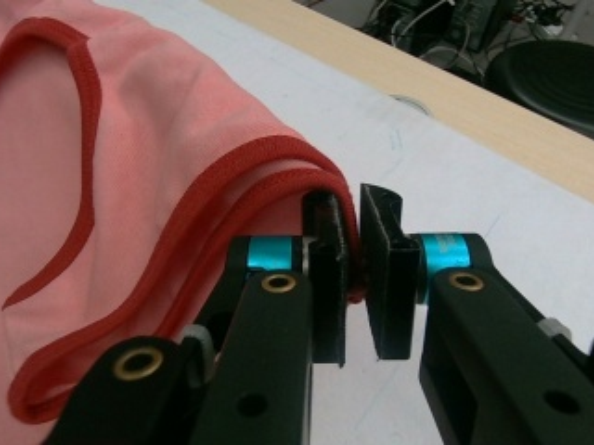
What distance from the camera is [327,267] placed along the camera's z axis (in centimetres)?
7.8

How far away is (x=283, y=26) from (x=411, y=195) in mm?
225

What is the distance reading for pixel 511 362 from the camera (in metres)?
0.051

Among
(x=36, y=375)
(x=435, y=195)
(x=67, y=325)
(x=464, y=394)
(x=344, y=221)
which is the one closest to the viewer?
(x=464, y=394)

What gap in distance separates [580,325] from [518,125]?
0.556ft

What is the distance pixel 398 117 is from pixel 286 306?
25.6 cm

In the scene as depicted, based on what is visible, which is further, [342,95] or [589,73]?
[589,73]

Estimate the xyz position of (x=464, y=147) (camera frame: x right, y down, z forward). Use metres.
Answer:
(0.116, -0.052, 0.273)

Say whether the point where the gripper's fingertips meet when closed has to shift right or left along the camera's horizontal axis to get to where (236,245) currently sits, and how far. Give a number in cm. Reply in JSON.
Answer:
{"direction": "left", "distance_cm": 2.5}

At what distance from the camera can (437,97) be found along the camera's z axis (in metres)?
0.324

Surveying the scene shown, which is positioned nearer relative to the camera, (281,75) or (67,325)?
(67,325)

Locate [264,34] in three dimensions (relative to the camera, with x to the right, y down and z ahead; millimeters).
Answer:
(-28, -167, 357)

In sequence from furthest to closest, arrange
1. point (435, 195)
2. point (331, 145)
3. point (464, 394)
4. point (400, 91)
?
point (400, 91), point (331, 145), point (435, 195), point (464, 394)

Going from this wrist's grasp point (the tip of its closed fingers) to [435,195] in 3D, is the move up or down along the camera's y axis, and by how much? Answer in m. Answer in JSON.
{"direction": "up", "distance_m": 0.023}

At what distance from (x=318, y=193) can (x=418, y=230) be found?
0.149m

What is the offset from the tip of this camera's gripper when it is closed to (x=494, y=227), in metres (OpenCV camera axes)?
(0.105, -0.004, 0.124)

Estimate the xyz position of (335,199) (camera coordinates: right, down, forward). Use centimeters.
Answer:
(0.9, -0.6, 9.9)

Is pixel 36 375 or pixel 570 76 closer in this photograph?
pixel 36 375

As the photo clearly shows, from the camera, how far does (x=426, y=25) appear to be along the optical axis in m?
1.444

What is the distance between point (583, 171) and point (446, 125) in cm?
10.1

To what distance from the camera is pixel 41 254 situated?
20.0 centimetres

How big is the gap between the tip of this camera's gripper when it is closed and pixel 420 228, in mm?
137

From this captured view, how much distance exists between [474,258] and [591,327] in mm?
172

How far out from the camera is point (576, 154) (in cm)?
28.8

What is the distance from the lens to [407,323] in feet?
0.268

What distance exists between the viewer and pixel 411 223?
237 mm

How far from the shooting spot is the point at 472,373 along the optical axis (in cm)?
5.6
